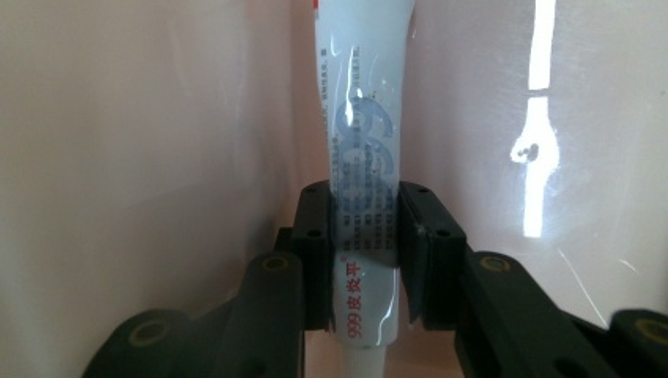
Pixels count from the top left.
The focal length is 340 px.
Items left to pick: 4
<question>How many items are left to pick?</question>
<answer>There are 4 items left to pick.</answer>
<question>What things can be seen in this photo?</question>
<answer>A white tube with printed writing, black gripper jaws, and a pale, shiny surface behind them.</answer>
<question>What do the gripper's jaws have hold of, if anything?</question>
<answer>The gripper is holding a white tube with printing on it.</answer>
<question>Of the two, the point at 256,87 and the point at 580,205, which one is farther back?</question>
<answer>point at 256,87</answer>
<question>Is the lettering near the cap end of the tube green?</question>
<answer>No, it's red.</answer>
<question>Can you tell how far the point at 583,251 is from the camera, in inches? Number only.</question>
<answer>5.1</answer>
